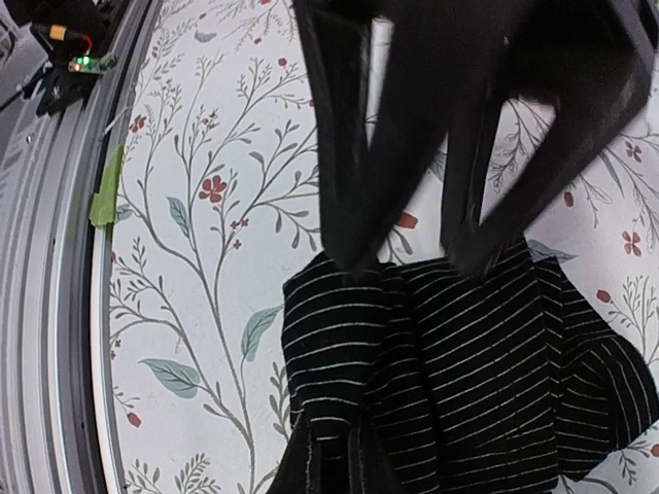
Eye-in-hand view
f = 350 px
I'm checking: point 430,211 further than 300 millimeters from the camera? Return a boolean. False
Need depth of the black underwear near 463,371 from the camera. Depth: 10.6 centimeters.
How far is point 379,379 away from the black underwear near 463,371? About 3.1 centimeters apart.
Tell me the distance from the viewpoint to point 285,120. Looks like 18.1 centimeters.
